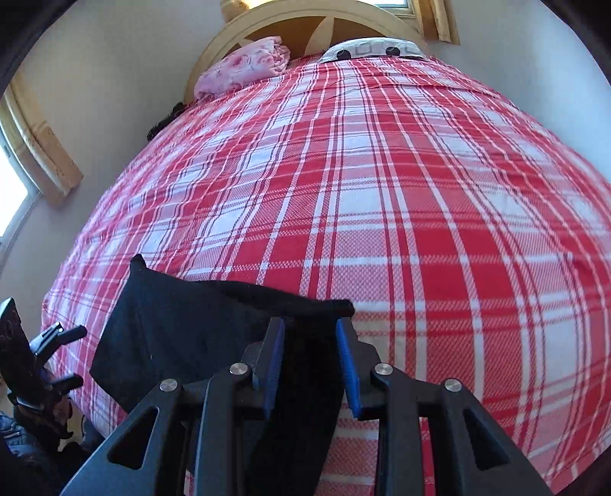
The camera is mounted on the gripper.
### How far does point (x=315, y=323) lie from the point of view of this shot? (Unit: inches) Format: JSON
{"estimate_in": 5.0}

### How much more remote from the camera is point (x=332, y=230) than point (x=458, y=299)? (Unit: inches) Format: JSON
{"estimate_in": 2.9}

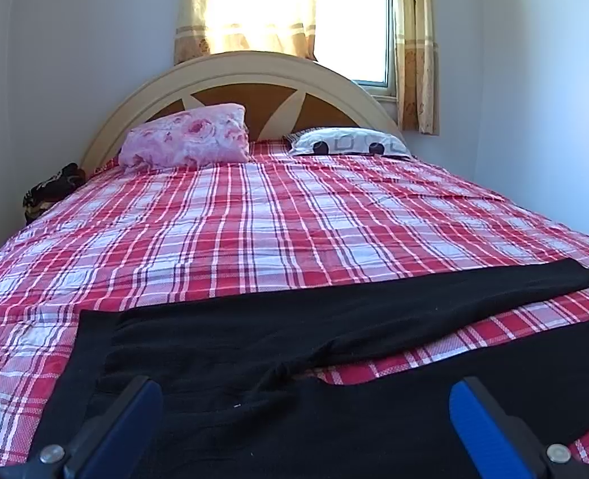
### How far does point (x=311, y=328) lie from the point of view of this shot? (Unit: inches) Format: JSON
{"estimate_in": 15.1}

### How much more remote from the camera is point (x=397, y=4) than point (x=91, y=226)? (Unit: inches) Format: JSON
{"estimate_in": 37.2}

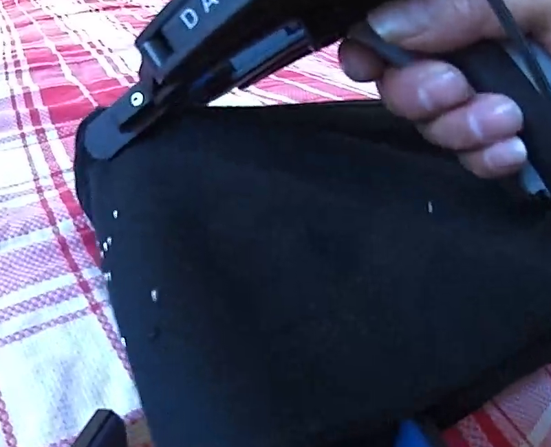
### How far does point (x=319, y=147) lie from the point of view of this shot? (Unit: inches) Format: JSON
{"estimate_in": 6.9}

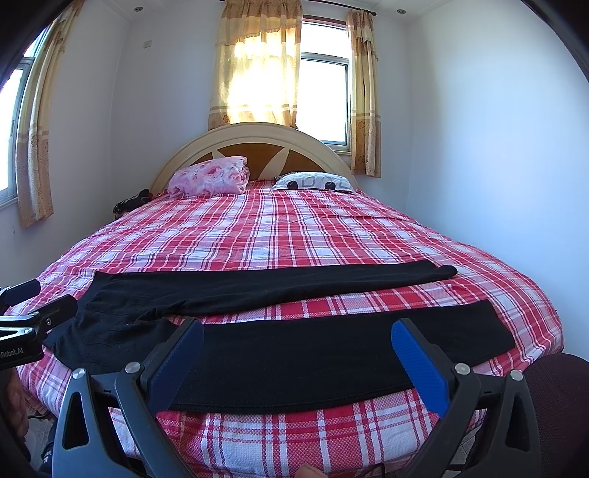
### How far does point (x=294, y=363) lie from the point of view of this shot? (Unit: inches) Format: JSON
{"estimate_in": 9.6}

